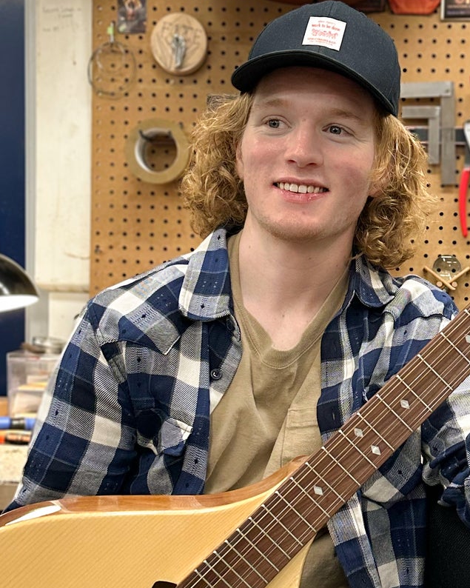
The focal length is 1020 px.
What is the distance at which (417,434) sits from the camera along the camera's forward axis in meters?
1.31

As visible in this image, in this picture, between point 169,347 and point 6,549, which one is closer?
point 6,549

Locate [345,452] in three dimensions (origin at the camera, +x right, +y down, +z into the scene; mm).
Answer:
(122, 175, 1121)

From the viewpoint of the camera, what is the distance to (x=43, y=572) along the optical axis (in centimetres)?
108

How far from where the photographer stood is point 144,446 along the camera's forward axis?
4.50 ft

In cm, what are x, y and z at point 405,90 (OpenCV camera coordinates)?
(37, -43, 223)

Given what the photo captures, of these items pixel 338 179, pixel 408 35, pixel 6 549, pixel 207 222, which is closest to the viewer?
pixel 6 549

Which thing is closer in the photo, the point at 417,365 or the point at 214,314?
the point at 417,365

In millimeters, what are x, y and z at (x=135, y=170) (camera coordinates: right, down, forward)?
(-211, -261, 2291)

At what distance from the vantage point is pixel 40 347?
7.52 ft

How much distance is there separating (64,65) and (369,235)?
118cm

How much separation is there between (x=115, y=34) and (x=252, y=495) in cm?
148

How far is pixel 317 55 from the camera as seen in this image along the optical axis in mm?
1289

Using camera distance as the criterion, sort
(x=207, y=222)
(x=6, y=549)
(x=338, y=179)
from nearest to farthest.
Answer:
(x=6, y=549) → (x=338, y=179) → (x=207, y=222)

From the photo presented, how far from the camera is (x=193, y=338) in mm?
1368

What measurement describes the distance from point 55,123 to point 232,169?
0.97 m

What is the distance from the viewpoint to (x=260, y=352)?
4.48ft

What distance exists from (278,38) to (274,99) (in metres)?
0.07

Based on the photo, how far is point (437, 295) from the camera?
1457 millimetres

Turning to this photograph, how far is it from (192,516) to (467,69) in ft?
4.74

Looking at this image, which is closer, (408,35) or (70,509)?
(70,509)

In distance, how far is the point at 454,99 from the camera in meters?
2.21

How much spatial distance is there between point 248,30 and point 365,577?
1389 millimetres
